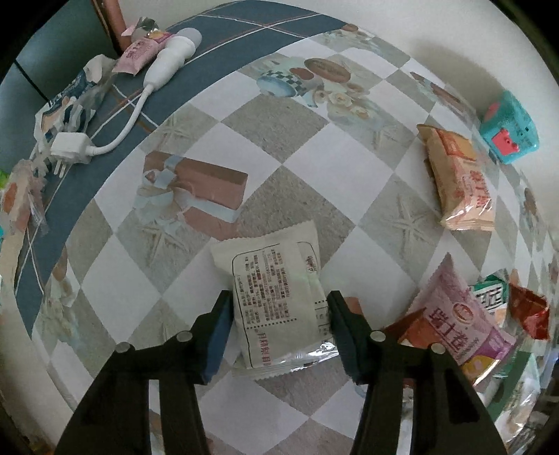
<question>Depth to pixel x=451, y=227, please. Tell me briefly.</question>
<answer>Estimated at 12.5 cm.</answer>
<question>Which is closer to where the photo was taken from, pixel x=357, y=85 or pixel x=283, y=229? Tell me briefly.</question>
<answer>Should be pixel x=283, y=229.</answer>
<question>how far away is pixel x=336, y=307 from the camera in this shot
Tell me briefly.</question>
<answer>Roughly 9.5 cm from the viewpoint.</answer>
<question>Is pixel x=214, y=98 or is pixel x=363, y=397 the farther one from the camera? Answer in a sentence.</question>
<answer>Pixel x=214, y=98 is farther.</answer>
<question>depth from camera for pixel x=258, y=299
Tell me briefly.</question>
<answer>Roughly 10.8 cm.</answer>
